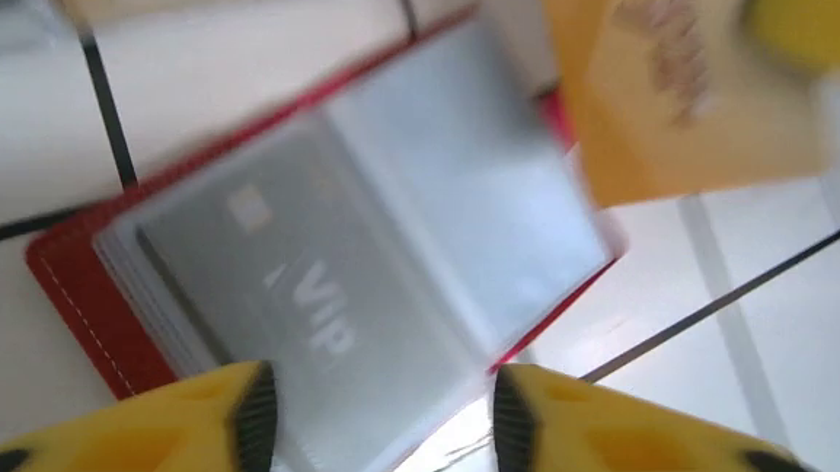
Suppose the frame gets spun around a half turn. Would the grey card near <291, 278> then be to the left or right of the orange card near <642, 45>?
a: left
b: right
b: right
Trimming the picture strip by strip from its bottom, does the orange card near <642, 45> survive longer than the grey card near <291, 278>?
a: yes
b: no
a: yes
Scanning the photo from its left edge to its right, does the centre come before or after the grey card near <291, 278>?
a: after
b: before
a: after
